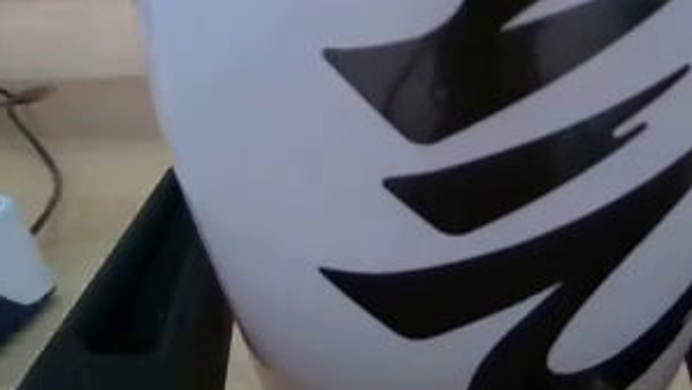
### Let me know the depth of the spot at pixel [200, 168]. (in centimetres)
7.7cm.

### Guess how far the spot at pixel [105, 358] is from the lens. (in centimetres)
8.2cm.

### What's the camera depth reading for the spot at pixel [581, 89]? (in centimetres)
6.2cm.

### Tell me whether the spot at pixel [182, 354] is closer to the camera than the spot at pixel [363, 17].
No.

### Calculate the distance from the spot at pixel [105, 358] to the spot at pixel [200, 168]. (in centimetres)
2.3cm.

